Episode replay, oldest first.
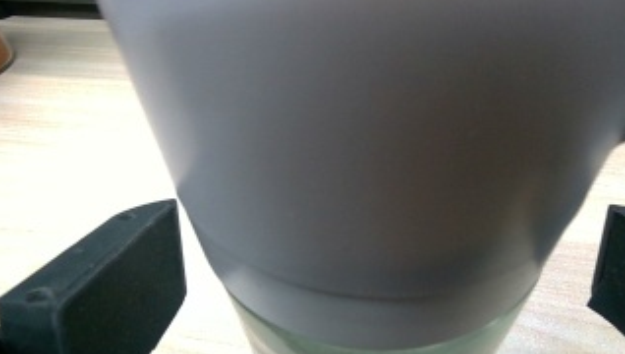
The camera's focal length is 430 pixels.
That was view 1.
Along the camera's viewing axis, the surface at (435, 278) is 63 millimeters out.
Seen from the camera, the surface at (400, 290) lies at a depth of 64 millimeters.
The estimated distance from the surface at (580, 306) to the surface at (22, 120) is 330 millimeters.
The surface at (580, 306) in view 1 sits 173 millimeters from the camera.
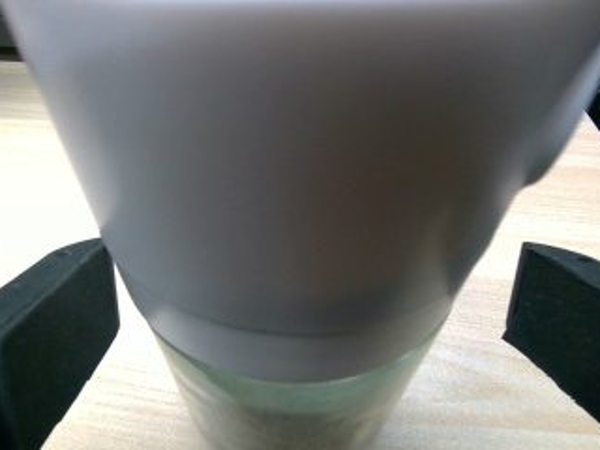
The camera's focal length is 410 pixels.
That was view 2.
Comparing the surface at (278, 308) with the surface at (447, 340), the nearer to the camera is the surface at (278, 308).
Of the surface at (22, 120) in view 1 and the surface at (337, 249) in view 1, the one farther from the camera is the surface at (22, 120) in view 1.
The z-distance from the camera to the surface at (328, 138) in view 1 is 49 millimeters.
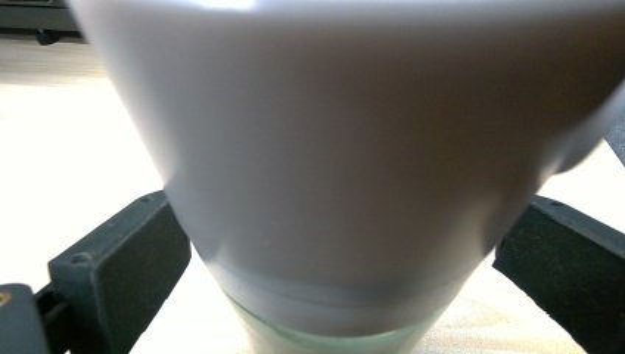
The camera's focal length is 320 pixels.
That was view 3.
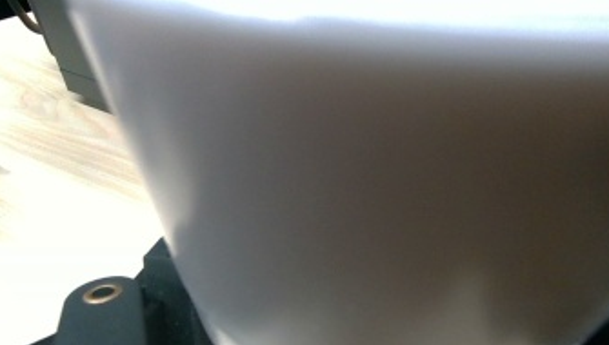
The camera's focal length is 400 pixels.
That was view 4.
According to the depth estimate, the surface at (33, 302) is 217 millimeters from the camera.
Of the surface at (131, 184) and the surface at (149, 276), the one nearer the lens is the surface at (149, 276).
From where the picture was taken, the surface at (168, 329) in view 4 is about 76 millimeters away.
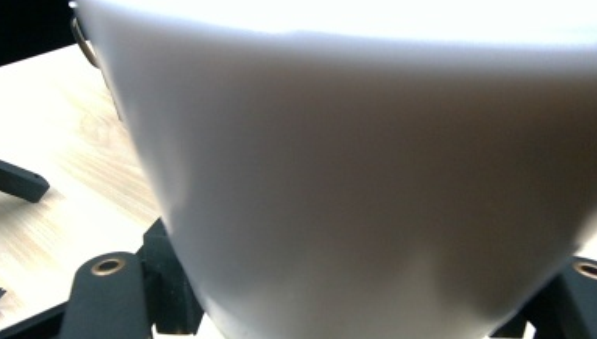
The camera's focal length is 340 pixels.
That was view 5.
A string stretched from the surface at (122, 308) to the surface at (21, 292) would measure 250 millimeters.
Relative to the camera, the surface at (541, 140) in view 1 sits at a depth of 49 millimeters.
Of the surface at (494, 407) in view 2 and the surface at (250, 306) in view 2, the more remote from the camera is the surface at (494, 407) in view 2.
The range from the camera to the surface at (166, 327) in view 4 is 76 millimeters.
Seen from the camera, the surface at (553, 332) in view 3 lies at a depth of 158 millimeters.
